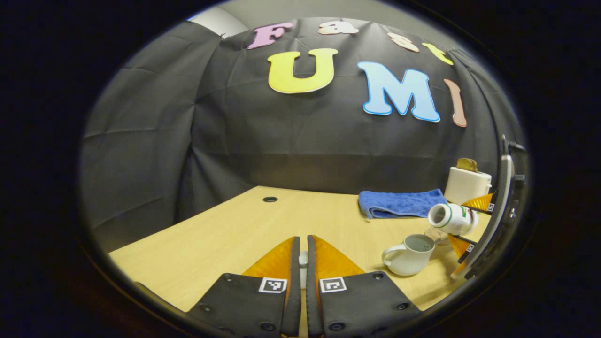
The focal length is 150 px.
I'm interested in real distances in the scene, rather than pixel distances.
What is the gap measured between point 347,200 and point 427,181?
408 millimetres

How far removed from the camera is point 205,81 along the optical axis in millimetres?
587

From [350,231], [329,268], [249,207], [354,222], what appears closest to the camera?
[329,268]

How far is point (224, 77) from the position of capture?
0.583 metres

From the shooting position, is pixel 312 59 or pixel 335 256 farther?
pixel 312 59

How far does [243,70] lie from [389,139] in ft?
2.706

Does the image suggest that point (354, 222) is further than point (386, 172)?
No

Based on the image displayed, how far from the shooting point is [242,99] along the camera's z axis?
0.608 meters

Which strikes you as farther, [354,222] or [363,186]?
[363,186]

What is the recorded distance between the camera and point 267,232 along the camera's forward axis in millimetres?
333

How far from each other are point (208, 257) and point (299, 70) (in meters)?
0.841

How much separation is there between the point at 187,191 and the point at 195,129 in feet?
1.318

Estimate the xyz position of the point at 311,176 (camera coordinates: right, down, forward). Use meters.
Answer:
(0.044, 0.027, 0.661)

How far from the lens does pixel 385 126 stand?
52.8 cm

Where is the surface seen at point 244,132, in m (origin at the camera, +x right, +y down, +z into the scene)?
(-0.271, -0.210, 0.653)

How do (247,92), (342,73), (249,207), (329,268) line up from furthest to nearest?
(247,92)
(342,73)
(249,207)
(329,268)

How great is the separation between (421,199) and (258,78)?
0.947m

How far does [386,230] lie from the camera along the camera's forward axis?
0.323 meters

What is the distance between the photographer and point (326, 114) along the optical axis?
58.7 centimetres

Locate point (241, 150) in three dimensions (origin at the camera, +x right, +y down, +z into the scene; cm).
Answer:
(-29.5, -11.4, 68.4)

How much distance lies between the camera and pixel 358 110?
0.549 m

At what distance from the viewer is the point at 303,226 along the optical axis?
1.225 feet

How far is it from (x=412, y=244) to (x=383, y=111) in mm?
571
